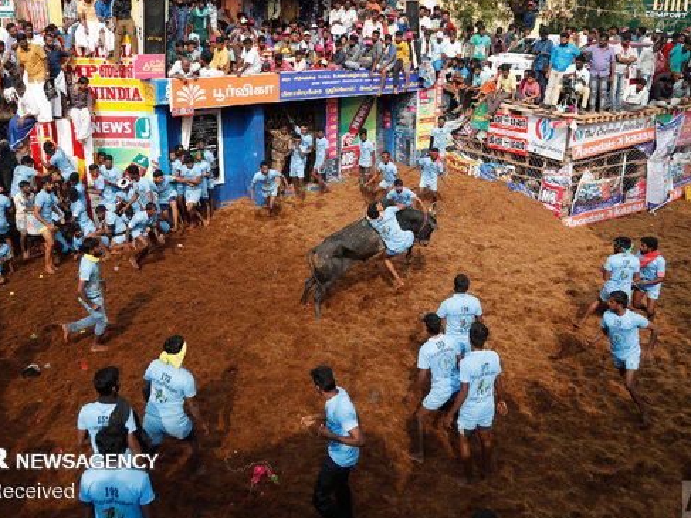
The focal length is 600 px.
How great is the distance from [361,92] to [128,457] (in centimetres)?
1342

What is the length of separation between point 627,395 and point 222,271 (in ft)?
24.8

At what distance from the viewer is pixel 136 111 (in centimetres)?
1332

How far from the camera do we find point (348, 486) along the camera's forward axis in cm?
617

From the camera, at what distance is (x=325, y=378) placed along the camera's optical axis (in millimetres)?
5458

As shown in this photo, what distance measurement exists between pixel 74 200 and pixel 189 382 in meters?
7.48

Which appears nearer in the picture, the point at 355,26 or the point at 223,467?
the point at 223,467

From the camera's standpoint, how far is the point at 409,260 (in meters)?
12.2

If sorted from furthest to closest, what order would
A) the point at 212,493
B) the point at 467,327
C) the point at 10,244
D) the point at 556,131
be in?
the point at 556,131 → the point at 10,244 → the point at 467,327 → the point at 212,493

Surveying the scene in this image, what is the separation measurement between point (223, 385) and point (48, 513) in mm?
2803

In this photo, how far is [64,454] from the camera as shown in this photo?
7.04 m

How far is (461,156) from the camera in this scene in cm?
1827

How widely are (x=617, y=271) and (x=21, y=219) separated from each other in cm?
1088

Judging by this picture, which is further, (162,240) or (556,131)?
(556,131)

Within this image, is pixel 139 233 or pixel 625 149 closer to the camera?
pixel 139 233

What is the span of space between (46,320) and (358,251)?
5431 mm

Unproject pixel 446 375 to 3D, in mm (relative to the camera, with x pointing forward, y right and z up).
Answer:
(6881, 1141, -1320)

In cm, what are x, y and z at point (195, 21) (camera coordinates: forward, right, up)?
(1539, -387, 610)

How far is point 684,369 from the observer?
9.65 m

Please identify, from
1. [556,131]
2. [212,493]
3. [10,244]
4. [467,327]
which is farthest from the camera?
[556,131]

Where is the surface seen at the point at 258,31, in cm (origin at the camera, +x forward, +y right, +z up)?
(1732, -250, 656)

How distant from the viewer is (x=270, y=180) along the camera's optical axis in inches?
565

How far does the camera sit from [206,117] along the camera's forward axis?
14583 mm
